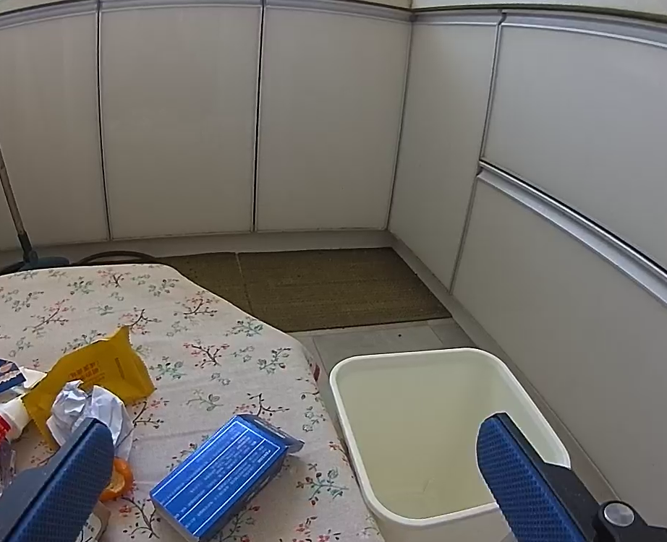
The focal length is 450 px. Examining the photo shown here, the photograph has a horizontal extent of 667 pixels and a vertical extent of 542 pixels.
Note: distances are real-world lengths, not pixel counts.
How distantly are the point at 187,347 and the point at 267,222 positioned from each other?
0.790 meters

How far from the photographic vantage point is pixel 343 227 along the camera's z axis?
134.0 centimetres

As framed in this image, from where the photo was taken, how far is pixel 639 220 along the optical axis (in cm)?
52.8

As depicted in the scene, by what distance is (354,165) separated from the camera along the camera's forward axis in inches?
49.22

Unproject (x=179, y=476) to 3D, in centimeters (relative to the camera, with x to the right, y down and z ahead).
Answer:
(-11.6, 15.6, 29.9)

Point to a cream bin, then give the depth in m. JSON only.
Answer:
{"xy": [443, 457], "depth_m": 0.610}

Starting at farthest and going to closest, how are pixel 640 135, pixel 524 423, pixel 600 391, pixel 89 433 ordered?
pixel 600 391
pixel 640 135
pixel 524 423
pixel 89 433

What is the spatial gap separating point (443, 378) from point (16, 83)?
1159 mm

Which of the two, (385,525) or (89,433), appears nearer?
(89,433)

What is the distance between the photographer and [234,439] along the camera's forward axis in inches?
13.37

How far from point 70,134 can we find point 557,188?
1105 millimetres

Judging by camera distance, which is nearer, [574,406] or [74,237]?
[574,406]

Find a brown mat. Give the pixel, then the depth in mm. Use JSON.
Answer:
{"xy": [334, 290], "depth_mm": 1177}

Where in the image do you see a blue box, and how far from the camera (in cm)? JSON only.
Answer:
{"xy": [226, 471], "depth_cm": 31.0}

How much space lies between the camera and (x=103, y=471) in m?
0.091

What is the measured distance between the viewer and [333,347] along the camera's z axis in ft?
3.184

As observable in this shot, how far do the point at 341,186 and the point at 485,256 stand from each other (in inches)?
20.19

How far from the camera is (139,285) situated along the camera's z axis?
594mm

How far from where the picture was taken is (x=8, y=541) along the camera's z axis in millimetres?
52

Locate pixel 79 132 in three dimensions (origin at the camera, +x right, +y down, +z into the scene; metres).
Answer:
(-0.639, -0.366, 0.968)
